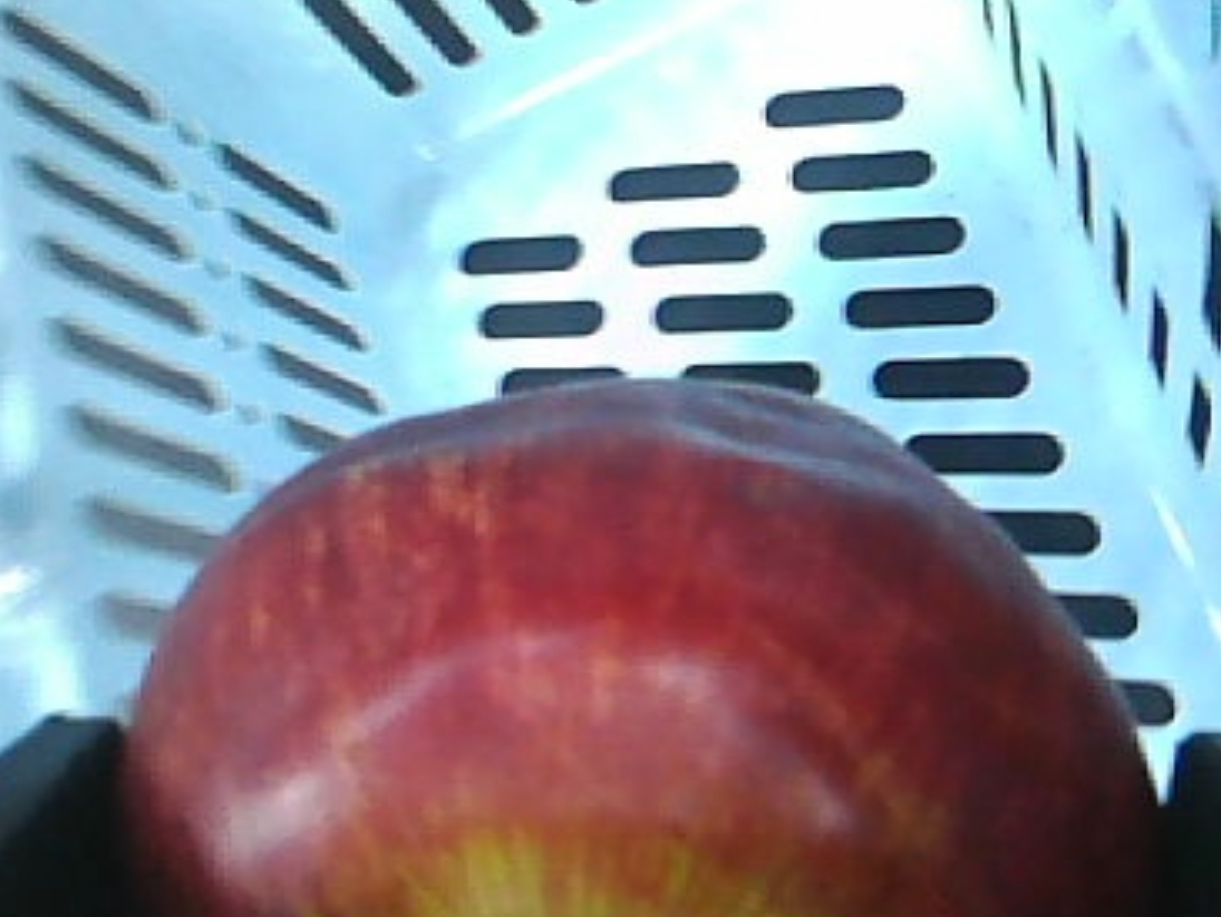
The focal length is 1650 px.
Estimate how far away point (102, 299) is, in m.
0.285
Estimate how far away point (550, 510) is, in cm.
10.7
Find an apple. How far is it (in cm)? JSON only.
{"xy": [640, 811], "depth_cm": 9.7}
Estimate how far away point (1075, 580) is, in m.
0.332
